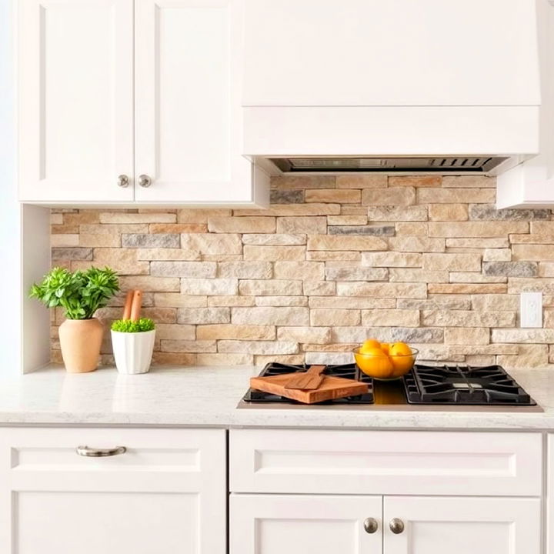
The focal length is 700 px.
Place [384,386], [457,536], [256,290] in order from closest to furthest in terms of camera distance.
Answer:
[457,536] → [384,386] → [256,290]

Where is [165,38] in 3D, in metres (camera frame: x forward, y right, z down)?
(2.19, -0.35, -0.75)

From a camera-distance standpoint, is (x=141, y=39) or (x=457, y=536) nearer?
(x=457, y=536)

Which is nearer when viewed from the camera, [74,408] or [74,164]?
[74,408]

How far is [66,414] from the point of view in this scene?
1847mm

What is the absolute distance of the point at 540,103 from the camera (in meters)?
1.91

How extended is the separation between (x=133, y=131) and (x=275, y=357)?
934mm

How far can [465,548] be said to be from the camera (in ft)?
5.95

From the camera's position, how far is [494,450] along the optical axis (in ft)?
5.91

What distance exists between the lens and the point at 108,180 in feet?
7.26

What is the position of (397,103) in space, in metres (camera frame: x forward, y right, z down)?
(1.94, 0.34, -0.48)

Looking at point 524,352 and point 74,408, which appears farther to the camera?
point 524,352

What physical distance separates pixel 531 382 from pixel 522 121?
0.83m

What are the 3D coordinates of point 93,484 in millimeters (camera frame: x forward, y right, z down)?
(1868, -491, 555)

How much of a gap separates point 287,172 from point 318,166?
0.41ft

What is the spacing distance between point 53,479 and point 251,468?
0.54 m

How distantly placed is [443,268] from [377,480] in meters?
0.93

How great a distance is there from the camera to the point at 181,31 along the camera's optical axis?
2.18 m

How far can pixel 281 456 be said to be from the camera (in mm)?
1842

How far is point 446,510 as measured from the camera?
180 centimetres

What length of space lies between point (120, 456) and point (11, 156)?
1.25 metres

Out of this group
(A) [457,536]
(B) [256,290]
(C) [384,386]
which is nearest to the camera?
(A) [457,536]

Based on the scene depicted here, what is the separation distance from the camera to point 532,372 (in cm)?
238
